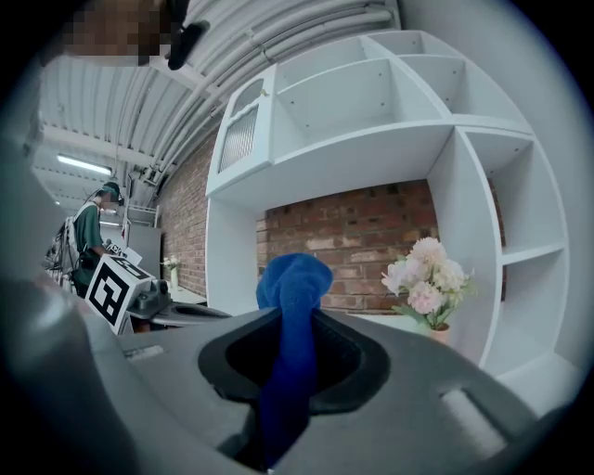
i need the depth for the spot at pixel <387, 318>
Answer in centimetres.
35 centimeters.

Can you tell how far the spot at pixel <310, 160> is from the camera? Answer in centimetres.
30 centimeters.

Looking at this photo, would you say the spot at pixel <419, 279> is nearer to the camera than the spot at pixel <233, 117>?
Yes.

